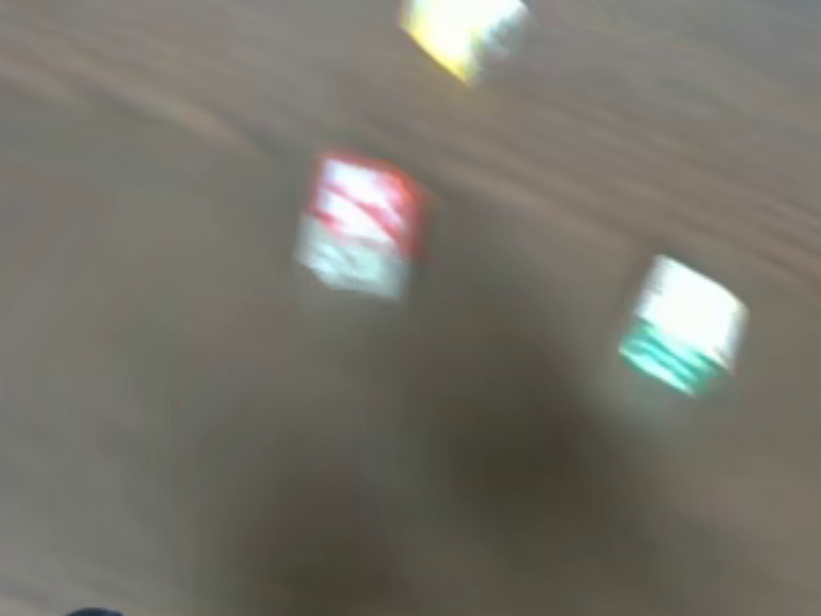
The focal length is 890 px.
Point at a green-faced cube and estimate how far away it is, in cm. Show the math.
Location: (680, 343)
Edges: (660, 380), (710, 279)
Span in the image = √((710 − 660)² + (380 − 279)²) = 113 px
Actual span ≈ 4.2 cm
Depth = focal length × actual span / span in the image = 890 × 4.2 / 113 = 33.1 cm
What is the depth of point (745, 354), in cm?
36.1
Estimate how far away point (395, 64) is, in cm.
37.4
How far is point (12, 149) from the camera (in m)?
0.304
